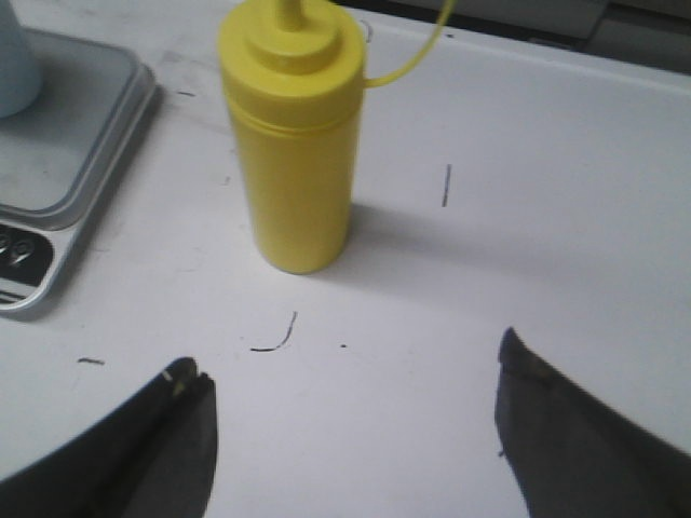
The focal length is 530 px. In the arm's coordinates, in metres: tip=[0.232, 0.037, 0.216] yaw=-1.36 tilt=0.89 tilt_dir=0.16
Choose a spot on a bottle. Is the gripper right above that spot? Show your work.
Bottle: pixel (292, 54)
Going straight down, the gripper lands at: (335, 491)
Error right in the picture ≈ -0.020 m
Error up in the picture ≈ 0.138 m
Picture right, in the arm's axes = (cos(yaw), sin(yaw)) = (cos(-1.36), sin(-1.36)) = (0.209, -0.978)
Picture up, in the arm's axes = (-sin(yaw), cos(yaw)) = (0.978, 0.209)
Move = error right · picture right + error up · picture up = -0.020 · (0.209, -0.978) + 0.138 · (0.978, 0.209) = (0.131, 0.048) m
Goal = tip + move = (0.232, 0.037) + (0.131, 0.048) = (0.363, 0.085) m
Length of the move = √(0.131² + 0.048²) = 0.140 m
Lined up (within 0.02 m)? 0.140 ≥ 0.02, so no
